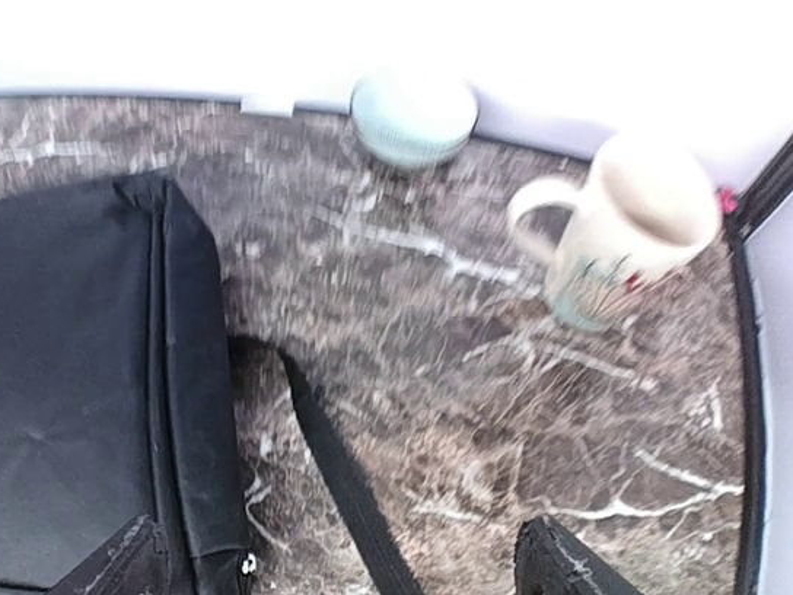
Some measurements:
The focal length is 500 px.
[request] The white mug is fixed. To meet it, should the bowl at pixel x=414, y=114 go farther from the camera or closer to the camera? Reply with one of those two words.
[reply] Closer.
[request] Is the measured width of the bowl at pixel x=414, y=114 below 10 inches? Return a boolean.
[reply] True
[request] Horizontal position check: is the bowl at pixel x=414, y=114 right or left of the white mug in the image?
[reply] Left.
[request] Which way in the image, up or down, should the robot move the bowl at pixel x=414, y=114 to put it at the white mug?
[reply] Down.
